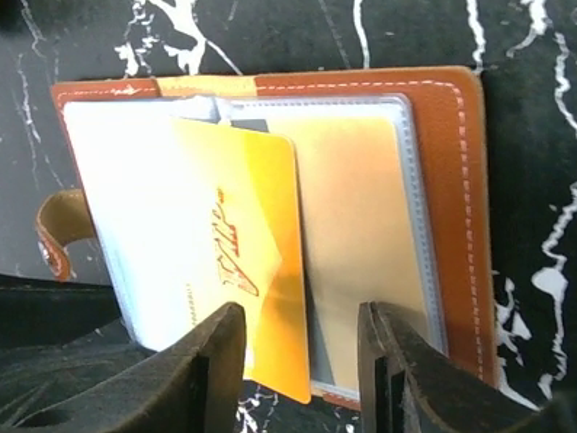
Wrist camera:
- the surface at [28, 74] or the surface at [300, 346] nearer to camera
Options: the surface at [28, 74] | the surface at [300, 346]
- the surface at [300, 346]
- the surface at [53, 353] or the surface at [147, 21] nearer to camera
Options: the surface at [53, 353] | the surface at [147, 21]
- the surface at [147, 21]
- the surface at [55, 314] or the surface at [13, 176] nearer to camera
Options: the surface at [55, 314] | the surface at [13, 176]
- the surface at [55, 314]
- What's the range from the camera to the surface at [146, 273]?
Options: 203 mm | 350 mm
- 203 mm
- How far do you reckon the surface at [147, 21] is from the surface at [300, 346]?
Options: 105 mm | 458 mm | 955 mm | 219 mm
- 105 mm
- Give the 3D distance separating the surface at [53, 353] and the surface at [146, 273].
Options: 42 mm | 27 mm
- 42 mm
